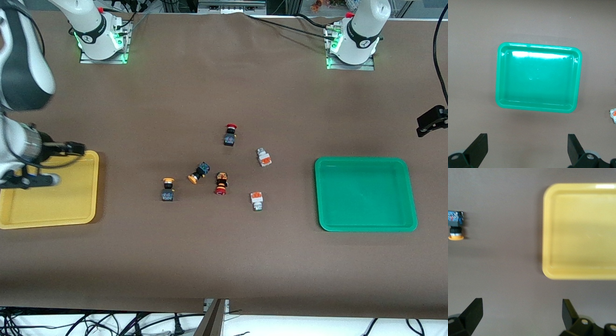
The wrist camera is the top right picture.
Query: In the end effector's frame, what is the left/right and up/down move toward the green tray seen at x=537, y=77?
Result: Right 1.3 cm; up 6.0 cm
Query: What's the along-axis gap between the gripper tips and the green tray seen at x=537, y=77?
Result: 41.1 cm
